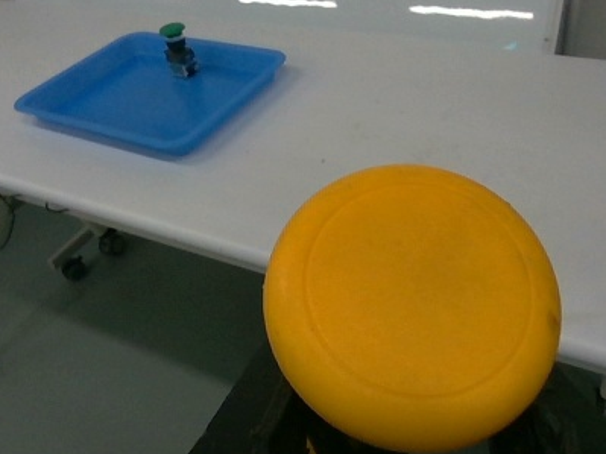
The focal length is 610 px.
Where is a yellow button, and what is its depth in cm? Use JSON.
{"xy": [410, 304], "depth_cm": 7.3}
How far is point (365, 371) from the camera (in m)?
0.068
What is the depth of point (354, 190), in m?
0.082
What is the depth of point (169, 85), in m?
0.906
